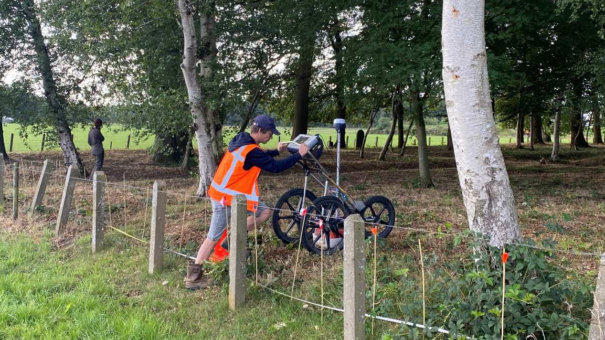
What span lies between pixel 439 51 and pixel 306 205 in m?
5.46

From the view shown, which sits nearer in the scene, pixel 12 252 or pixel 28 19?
pixel 12 252

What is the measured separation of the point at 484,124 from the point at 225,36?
824 cm

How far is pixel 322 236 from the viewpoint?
459 centimetres

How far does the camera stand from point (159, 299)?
13.6 feet

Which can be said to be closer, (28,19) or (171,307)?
(171,307)

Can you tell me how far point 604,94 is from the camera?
969 centimetres

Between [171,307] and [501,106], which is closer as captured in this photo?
[171,307]

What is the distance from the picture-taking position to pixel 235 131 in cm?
1215

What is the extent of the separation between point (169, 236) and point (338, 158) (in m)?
2.72

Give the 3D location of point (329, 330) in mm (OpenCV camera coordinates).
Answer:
(221, 1304, 3453)

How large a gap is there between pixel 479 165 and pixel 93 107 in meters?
12.8

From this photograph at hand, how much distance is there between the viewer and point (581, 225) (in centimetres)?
595

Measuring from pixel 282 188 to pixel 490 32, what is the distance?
5.72m

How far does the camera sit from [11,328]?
355 cm

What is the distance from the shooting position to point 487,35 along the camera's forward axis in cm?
894

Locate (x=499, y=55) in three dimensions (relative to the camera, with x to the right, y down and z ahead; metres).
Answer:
(4.41, -2.55, 9.61)

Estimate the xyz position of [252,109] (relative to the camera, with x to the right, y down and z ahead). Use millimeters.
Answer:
(-1443, -1715, 12114)

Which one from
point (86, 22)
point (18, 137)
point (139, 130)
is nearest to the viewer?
point (86, 22)

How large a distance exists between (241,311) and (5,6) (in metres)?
12.7

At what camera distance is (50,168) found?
7.66 m

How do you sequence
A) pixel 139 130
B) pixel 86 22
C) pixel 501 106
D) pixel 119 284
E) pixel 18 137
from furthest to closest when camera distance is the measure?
pixel 18 137, pixel 501 106, pixel 139 130, pixel 86 22, pixel 119 284

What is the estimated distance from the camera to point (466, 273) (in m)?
3.30
